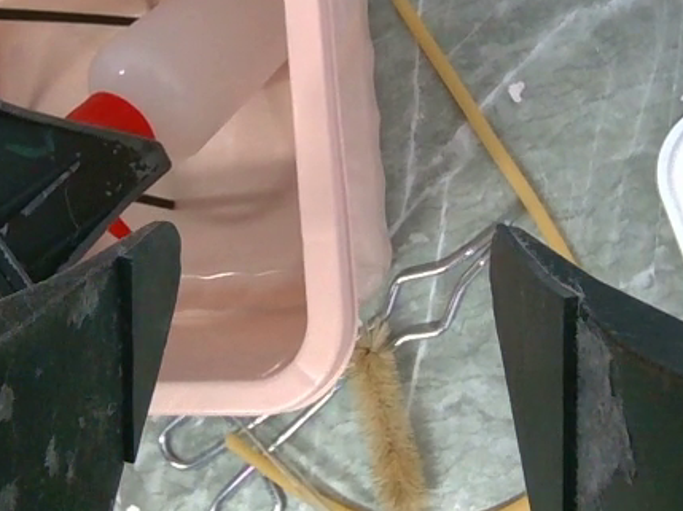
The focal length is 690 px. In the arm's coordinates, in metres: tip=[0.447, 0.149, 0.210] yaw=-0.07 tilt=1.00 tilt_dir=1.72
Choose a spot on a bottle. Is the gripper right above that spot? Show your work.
Bottle: at (180, 69)
Spot straight below the gripper: (480, 230)
Gap right in the picture: about -0.103 m
Gap up in the picture: about 0.066 m
Picture right, in the arm's axes = (cos(yaw), sin(yaw)) = (cos(-0.07), sin(-0.07)) = (0.998, -0.070)
Picture up, in the arm's axes = (-sin(yaw), cos(yaw)) = (0.070, 0.998)
Move = gap right * picture right + gap up * picture up = -0.103 * (0.998, -0.070) + 0.066 * (0.070, 0.998) = (-0.098, 0.073) m
Target = tip + move = (0.447, 0.149) + (-0.098, 0.073) = (0.349, 0.222) m
Length of the move = sqrt((-0.098)^2 + 0.073^2) = 0.122 m
Lined up (within 0.02 m)? 0.122 >= 0.02, so no
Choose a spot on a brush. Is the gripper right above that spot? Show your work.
Brush: at (395, 459)
Spot straight below the gripper: (480, 230)
Gap right in the picture: about -0.040 m
Gap up in the picture: about -0.110 m
Picture right, in the arm's axes = (cos(yaw), sin(yaw)) = (cos(-0.07), sin(-0.07)) = (0.998, -0.070)
Picture up, in the arm's axes = (-sin(yaw), cos(yaw)) = (0.070, 0.998)
Move = gap right * picture right + gap up * picture up = -0.040 * (0.998, -0.070) + (-0.110) * (0.070, 0.998) = (-0.048, -0.107) m
Target = tip + move = (0.447, 0.149) + (-0.048, -0.107) = (0.399, 0.042) m
Length of the move = sqrt((-0.048)^2 + (-0.107)^2) = 0.117 m
Lined up (within 0.02 m)? 0.117 >= 0.02, so no
